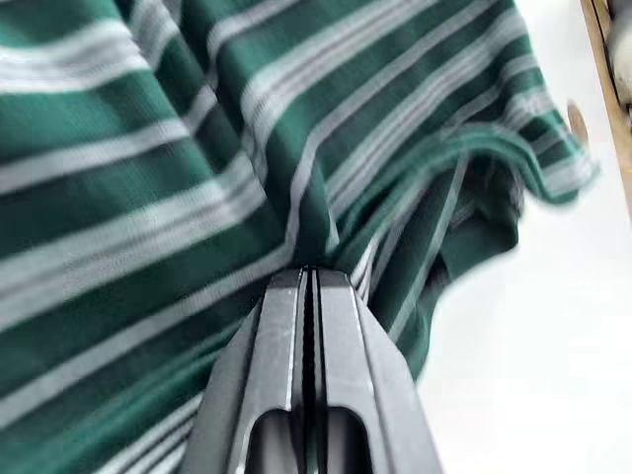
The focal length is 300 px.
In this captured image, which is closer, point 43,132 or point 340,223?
point 43,132

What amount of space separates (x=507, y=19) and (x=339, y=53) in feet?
0.263

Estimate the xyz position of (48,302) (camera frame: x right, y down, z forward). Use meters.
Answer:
(-0.062, 0.011, 0.070)

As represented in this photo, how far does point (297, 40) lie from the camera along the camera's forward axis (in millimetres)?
100

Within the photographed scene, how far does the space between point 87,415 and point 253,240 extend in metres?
0.060

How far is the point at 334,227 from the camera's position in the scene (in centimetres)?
9.9

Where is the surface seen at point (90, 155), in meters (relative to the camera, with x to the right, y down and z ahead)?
(-0.055, -0.024, 0.073)

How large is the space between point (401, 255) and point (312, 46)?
79mm

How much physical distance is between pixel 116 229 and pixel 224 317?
0.121ft

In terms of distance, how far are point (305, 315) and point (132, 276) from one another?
1.87 inches

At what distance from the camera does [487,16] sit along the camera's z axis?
0.415 ft

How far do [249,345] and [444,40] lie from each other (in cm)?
14.6

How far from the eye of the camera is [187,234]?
85mm

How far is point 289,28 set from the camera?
9.9 cm

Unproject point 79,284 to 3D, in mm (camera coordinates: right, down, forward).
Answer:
(-58, 7, 74)

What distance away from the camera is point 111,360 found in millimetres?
76

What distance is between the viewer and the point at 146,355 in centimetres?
8.0

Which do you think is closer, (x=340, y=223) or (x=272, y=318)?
(x=272, y=318)

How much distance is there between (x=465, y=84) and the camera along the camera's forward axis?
13.6 cm

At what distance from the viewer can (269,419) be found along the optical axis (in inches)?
2.11

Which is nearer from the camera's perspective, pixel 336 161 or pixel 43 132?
pixel 43 132
